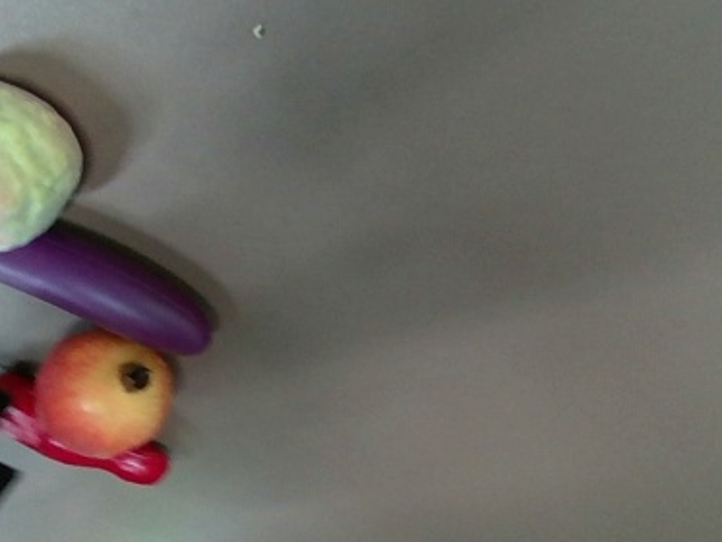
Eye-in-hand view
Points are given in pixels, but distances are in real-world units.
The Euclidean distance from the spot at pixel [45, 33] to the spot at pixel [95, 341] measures 17.3 cm.
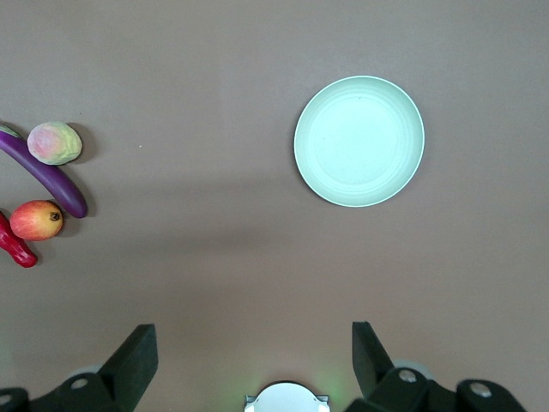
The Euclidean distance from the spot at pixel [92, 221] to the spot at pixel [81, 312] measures 21.3 cm.
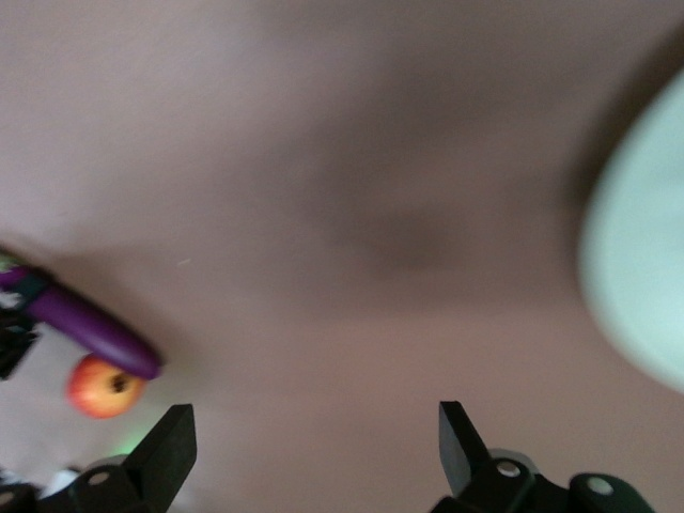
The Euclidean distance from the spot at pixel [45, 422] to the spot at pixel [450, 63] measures 101.5 cm.
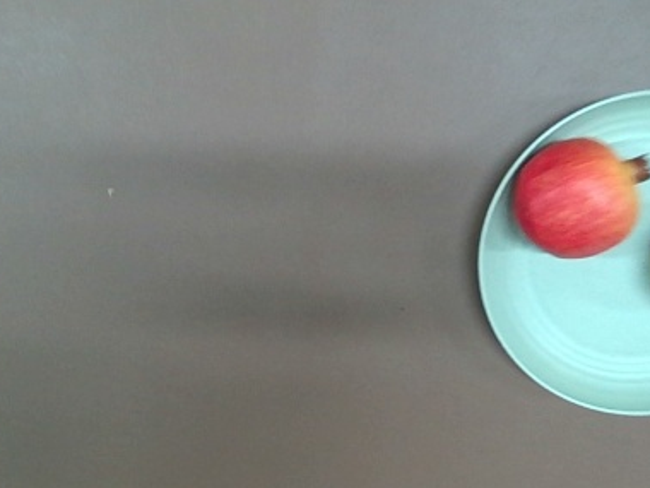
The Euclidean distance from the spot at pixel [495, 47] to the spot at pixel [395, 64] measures 6.8 cm.
